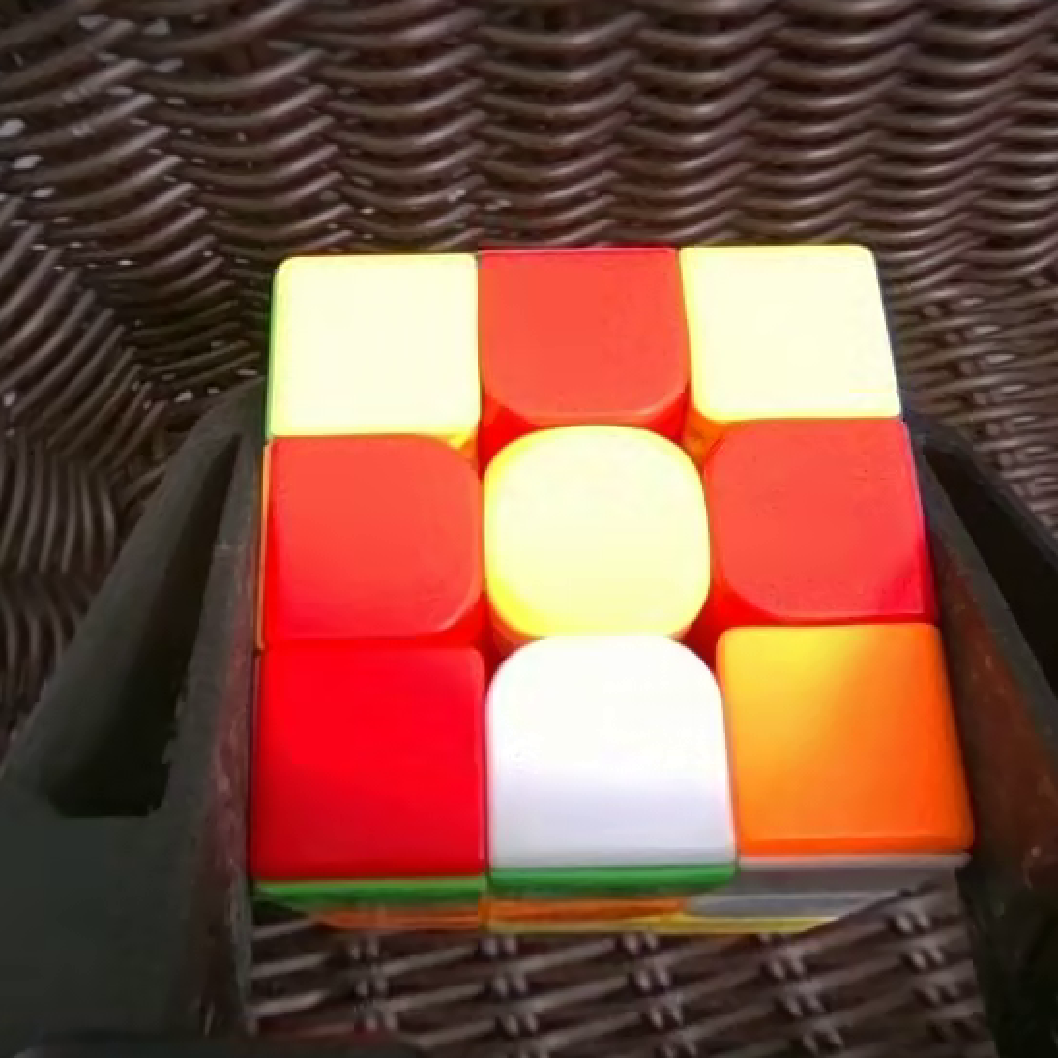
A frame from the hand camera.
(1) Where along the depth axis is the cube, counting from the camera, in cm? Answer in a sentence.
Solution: The distance from the camera to the cube is 11.2 cm.
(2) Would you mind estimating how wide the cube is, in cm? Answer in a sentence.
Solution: The breadth of the cube is about 2.0 cm.
